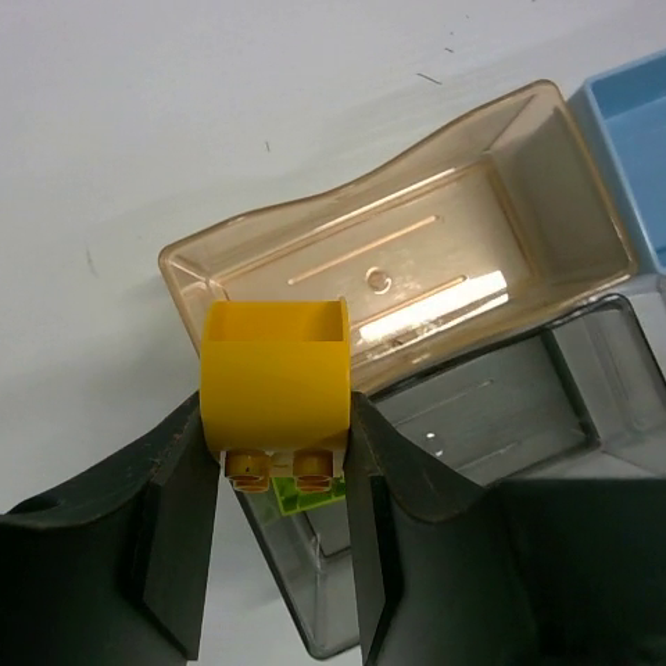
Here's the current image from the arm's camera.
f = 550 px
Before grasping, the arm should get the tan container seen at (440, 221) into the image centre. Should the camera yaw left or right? right
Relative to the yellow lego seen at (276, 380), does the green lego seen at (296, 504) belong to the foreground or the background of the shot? the background
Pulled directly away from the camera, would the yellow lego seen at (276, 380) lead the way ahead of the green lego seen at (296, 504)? no
